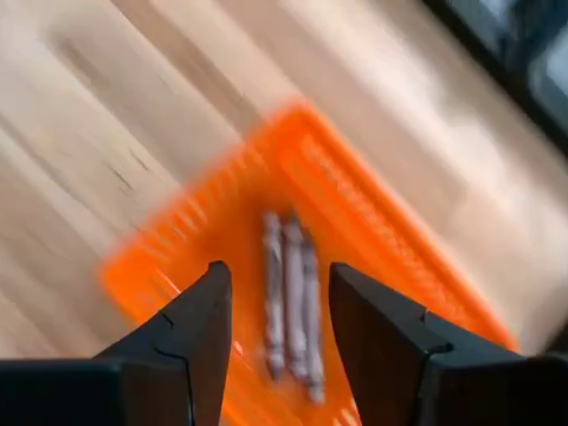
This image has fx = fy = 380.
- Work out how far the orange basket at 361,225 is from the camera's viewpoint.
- About 192 mm
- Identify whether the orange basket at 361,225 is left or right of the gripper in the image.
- Right
